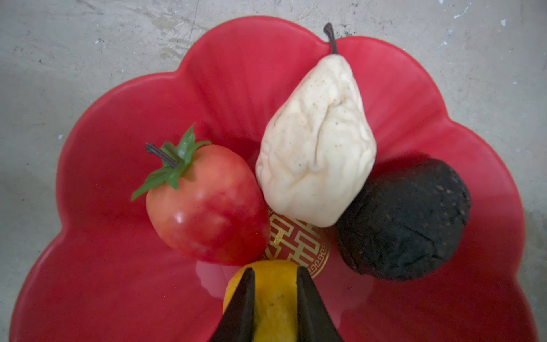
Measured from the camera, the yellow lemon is 80 mm away.
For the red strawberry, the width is 73 mm.
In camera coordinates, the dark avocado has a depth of 97 mm.
